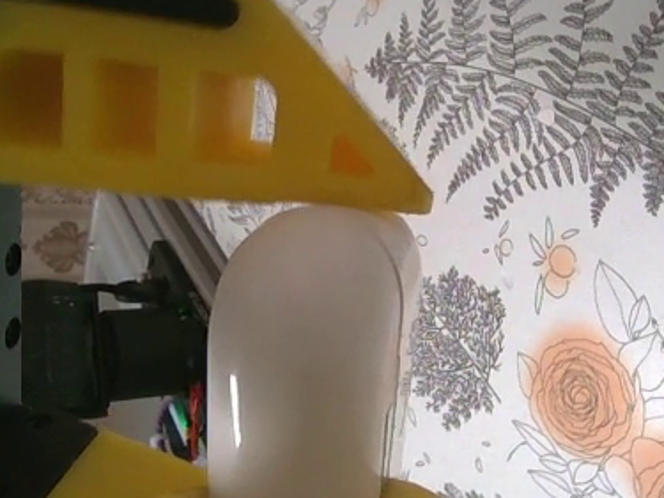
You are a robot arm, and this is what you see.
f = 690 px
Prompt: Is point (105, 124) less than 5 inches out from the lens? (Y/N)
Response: Y

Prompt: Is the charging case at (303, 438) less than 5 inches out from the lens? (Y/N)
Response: Y

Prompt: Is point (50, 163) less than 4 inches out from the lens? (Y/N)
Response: Y

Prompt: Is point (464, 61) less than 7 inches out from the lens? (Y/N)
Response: N

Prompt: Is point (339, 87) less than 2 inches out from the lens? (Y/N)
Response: N

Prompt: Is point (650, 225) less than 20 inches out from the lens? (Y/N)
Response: Y

